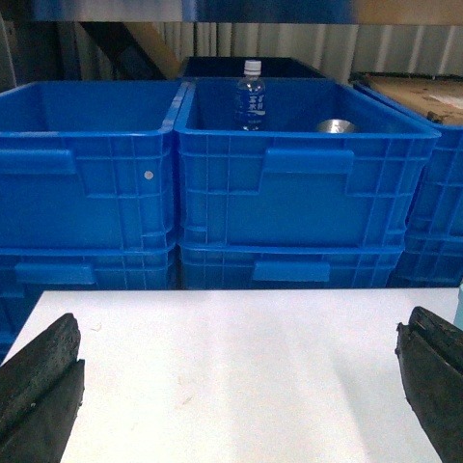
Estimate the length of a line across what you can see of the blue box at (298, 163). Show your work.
True size ≈ 29.5 cm
Endpoints: (180, 163), (425, 163)
Size in the image = 425 - 180 = 245 px
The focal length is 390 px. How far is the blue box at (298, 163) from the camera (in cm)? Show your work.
Distance from the camera = focal length · true size / size in the image = 390 · 29.5 / 245 = 47.0 cm
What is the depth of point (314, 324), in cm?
47.0
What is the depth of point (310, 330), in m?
0.462
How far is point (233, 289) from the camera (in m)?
0.557
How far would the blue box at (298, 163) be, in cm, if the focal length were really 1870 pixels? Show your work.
Distance from the camera = focal length · true size / size in the image = 1870 · 29.5 / 245 = 225.2 cm
